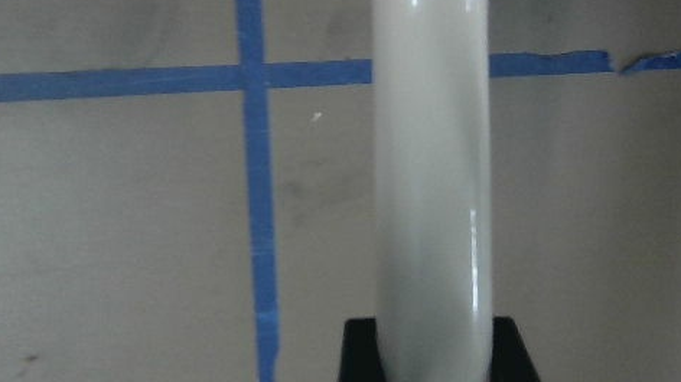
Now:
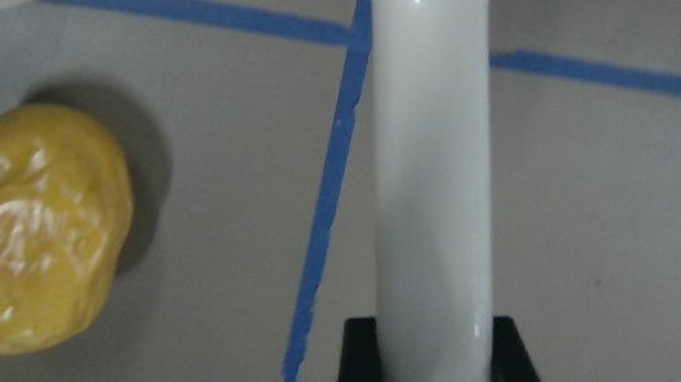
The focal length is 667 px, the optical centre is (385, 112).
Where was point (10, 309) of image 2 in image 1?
out of view
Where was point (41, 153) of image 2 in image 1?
out of view
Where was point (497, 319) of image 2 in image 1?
on the gripper
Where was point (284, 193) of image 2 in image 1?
out of view
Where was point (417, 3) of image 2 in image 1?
moved
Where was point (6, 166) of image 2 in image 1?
out of view
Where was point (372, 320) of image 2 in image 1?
on the gripper
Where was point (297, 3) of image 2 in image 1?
out of view
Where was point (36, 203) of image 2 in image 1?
out of view
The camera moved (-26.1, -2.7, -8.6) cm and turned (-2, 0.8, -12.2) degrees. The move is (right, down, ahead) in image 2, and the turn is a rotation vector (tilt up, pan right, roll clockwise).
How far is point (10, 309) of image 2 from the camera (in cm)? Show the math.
Same point in image 1: out of view, so can't triangulate
Depth ≈ 23.7 cm
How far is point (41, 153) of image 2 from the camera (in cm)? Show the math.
Same point in image 1: out of view, so can't triangulate
Depth ≈ 23.5 cm
